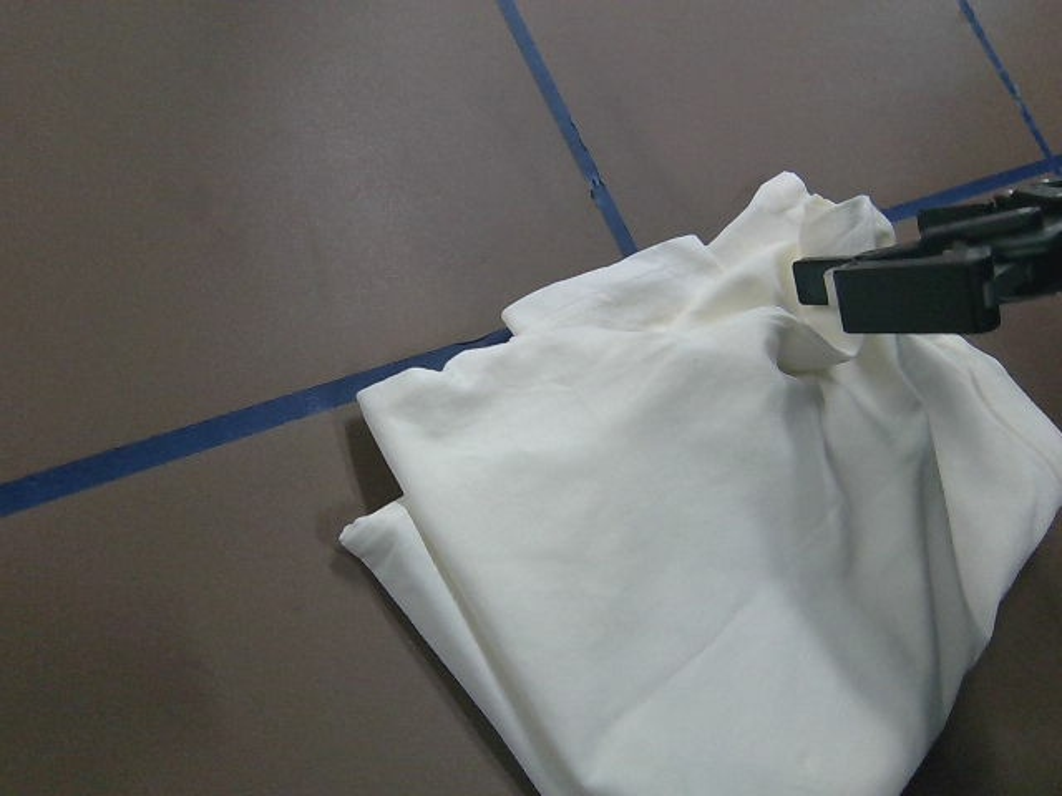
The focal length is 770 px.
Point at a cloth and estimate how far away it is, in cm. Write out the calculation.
Position in the image: (709, 534)
Edge pixels: (543, 290), (919, 760)
Size in the image = √((919 − 543)² + (760 − 290)²) = 602 px
Real size ≈ 25.5 cm
Depth = focal length × real size ÷ size in the image = 770 × 25.5 ÷ 602 = 32.6 cm
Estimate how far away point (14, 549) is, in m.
0.23
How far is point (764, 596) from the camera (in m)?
0.31
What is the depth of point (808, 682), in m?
0.31
